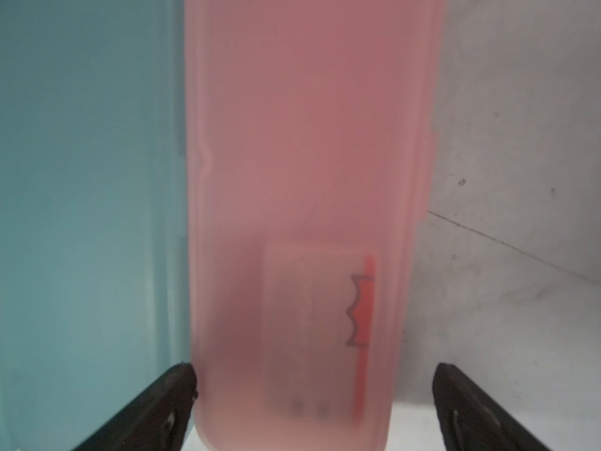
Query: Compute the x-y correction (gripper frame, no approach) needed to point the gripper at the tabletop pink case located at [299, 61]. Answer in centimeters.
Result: left: 1 centimeter, then up: 10 centimeters
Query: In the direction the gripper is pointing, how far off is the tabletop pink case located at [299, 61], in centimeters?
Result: 4 centimeters
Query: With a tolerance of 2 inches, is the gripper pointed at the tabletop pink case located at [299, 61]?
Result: no
